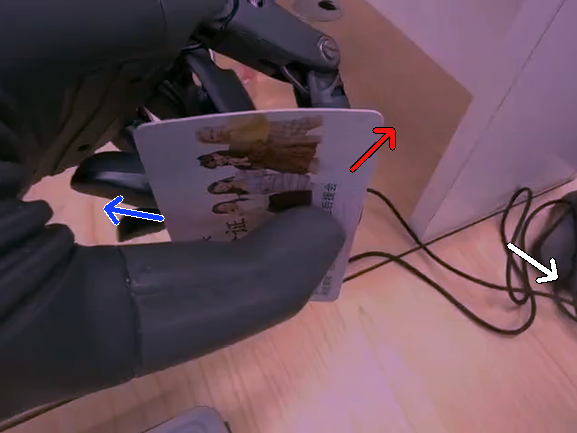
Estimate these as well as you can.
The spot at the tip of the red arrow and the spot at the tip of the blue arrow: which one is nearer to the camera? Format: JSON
{"value": "spot at the tip of the blue arrow"}

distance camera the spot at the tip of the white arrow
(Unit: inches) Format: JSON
{"value_in": 9.3}

